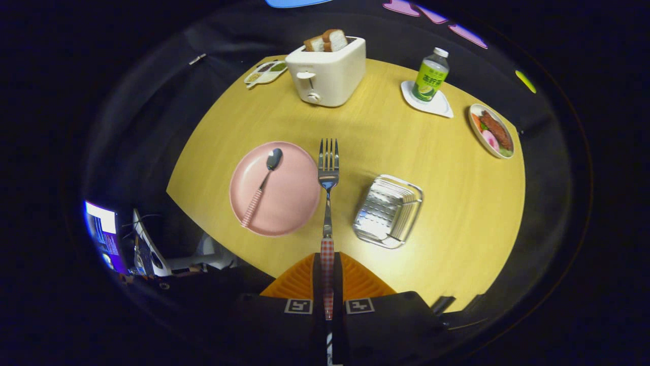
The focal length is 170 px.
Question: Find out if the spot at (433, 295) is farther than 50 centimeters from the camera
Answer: no

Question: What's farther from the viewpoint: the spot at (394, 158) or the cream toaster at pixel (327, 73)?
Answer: My answer is the spot at (394, 158).

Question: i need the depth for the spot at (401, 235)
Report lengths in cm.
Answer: Its depth is about 27.8 centimeters.

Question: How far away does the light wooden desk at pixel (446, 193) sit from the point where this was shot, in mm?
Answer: Maybe 284 millimeters.

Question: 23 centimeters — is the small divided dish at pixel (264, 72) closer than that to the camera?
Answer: no

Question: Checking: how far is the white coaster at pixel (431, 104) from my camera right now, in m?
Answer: It's about 0.321 meters away.

